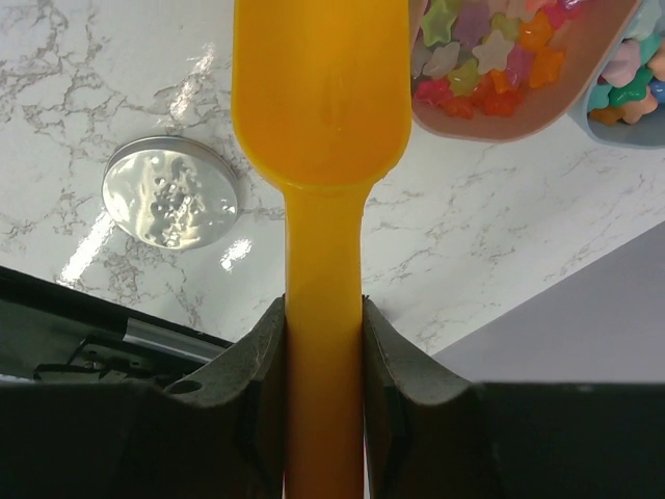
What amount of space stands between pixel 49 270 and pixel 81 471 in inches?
13.43

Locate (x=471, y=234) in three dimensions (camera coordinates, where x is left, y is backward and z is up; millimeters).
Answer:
(-118, -342, 14)

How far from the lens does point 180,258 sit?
0.317 meters

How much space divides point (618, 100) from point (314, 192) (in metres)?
0.233

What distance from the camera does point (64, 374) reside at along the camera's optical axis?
382 millimetres

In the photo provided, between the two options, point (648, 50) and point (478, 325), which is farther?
point (478, 325)

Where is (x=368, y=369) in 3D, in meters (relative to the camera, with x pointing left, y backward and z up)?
(-0.009, -0.095, -0.028)

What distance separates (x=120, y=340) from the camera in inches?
14.94

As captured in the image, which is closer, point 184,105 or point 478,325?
point 184,105

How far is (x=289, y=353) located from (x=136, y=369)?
364mm

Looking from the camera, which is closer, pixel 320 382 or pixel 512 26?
pixel 320 382

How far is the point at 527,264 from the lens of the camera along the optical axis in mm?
382

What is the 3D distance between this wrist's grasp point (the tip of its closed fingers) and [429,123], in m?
0.123

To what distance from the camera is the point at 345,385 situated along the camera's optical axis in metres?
0.110

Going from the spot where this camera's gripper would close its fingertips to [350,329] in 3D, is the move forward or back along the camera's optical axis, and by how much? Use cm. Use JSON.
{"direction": "back", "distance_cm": 3.8}

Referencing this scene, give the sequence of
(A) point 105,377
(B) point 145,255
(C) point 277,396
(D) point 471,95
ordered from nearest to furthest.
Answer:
(C) point 277,396, (D) point 471,95, (B) point 145,255, (A) point 105,377

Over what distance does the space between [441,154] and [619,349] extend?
0.299m

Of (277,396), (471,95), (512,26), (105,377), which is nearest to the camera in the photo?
(277,396)

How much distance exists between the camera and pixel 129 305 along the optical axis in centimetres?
34.9

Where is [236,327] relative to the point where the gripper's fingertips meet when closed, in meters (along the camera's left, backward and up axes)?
(0.090, -0.245, -0.054)

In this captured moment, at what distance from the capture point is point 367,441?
0.334 ft

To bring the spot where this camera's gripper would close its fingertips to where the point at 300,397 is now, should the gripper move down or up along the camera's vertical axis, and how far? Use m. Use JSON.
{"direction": "down", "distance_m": 0.019}

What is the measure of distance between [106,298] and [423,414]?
1.174 ft

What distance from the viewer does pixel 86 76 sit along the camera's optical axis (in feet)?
0.698

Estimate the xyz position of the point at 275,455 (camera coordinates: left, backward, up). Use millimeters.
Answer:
(13, -93, -47)

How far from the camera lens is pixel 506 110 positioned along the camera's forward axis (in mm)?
235

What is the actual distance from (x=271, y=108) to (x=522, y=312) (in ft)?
1.554
